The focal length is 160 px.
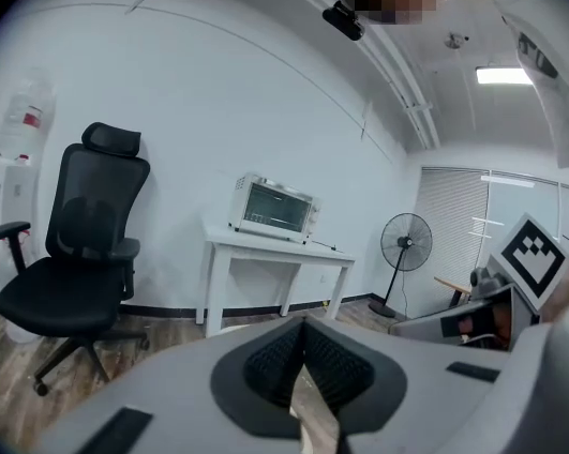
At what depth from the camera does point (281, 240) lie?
32.39 inches

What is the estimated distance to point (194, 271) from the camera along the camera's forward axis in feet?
3.308

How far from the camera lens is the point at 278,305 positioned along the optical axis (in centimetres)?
141.1

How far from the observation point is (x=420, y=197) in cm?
206.7

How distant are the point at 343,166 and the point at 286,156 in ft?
2.214

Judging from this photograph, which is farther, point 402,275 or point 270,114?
point 402,275

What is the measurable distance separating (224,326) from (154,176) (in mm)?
1102

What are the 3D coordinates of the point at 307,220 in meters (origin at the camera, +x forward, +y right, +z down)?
(0.841, 0.117, -0.037)

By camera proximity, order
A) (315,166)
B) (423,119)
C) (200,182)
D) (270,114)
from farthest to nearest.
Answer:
(423,119) > (315,166) > (270,114) > (200,182)

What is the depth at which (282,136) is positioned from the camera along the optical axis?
117.4 centimetres

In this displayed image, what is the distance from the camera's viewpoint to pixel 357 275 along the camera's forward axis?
2.027 metres

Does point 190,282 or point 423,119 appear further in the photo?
point 423,119

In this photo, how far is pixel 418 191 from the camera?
83.05 inches

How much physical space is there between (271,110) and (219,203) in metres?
0.794

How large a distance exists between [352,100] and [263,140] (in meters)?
1.275

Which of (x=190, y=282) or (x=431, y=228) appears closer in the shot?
(x=190, y=282)

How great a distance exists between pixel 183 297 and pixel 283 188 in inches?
39.02

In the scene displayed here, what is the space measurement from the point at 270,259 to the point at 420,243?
7.301ft

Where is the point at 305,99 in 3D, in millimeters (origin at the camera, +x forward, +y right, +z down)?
(1212, 164, -1121)

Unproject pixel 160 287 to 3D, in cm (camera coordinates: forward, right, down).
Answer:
(89.8, -83.1, 38.3)

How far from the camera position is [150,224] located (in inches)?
32.98

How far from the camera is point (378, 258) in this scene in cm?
227.3

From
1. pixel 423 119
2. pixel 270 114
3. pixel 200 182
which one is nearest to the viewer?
pixel 200 182
